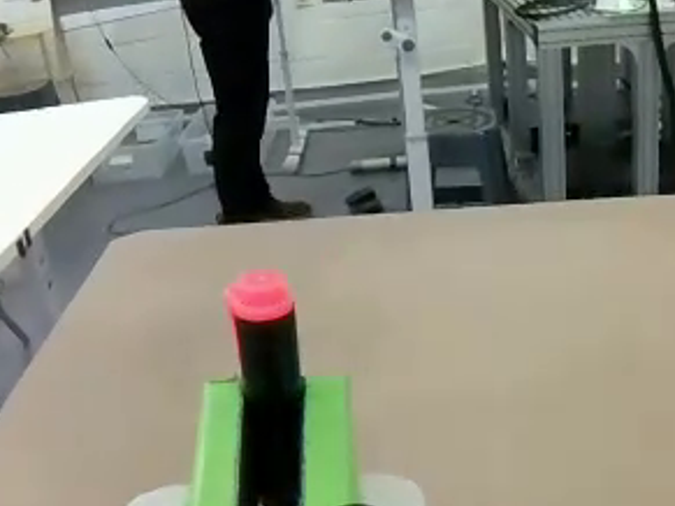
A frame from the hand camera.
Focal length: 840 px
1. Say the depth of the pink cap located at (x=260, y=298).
about 15cm
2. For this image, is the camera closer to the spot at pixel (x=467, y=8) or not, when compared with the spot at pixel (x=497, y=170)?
no
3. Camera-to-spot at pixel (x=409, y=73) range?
about 224cm
